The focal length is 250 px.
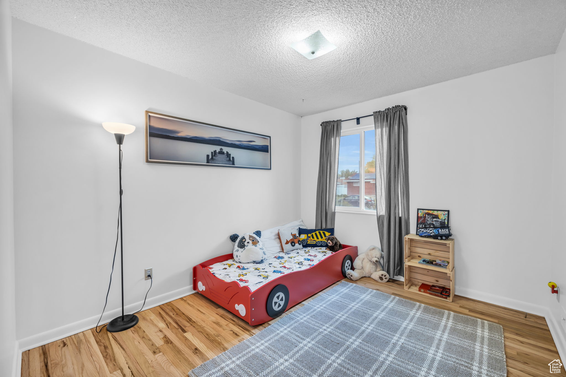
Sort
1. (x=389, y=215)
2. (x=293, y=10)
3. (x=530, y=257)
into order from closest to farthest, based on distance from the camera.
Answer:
(x=293, y=10) → (x=530, y=257) → (x=389, y=215)

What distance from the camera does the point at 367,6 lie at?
5.36 ft

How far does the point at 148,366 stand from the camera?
5.52 ft

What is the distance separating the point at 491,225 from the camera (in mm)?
2588

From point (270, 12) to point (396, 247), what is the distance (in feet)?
9.48

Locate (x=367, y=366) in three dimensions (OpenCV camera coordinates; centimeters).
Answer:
(58, 123, 170)

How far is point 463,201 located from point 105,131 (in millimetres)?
3705

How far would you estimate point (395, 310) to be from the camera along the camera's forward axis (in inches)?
96.3

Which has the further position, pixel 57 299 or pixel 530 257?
pixel 530 257

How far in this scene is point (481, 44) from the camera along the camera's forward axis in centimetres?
210

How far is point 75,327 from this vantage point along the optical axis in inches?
80.4

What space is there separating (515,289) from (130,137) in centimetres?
408

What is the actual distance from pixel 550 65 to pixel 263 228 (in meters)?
3.55

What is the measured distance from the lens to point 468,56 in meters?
2.30

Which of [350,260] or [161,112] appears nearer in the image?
[161,112]

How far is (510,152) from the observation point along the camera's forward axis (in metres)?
2.48

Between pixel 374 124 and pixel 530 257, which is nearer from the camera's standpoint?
pixel 530 257

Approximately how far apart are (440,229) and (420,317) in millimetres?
992

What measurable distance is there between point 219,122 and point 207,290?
1.96 metres

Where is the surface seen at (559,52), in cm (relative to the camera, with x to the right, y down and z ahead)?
(237, -117, 211)

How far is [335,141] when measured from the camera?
380 centimetres

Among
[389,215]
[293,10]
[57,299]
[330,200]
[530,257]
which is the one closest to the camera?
[293,10]

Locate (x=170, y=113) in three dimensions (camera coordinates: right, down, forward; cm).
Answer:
(-120, -81, 264)
